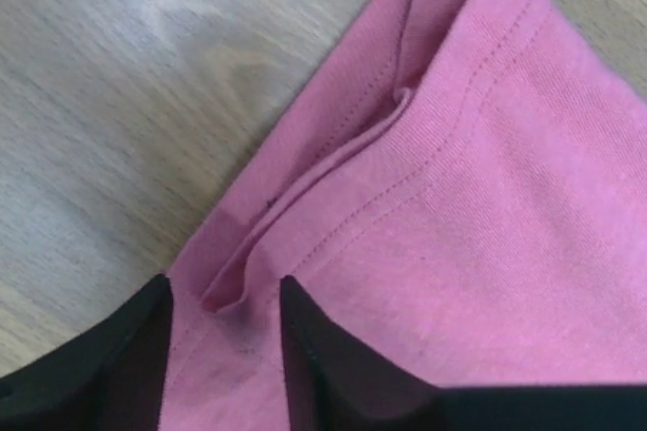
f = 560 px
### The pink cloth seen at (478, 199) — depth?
16 cm.

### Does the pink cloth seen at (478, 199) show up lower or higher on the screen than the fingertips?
Higher.

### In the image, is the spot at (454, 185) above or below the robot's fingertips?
Above.

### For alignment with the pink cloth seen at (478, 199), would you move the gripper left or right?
Right.

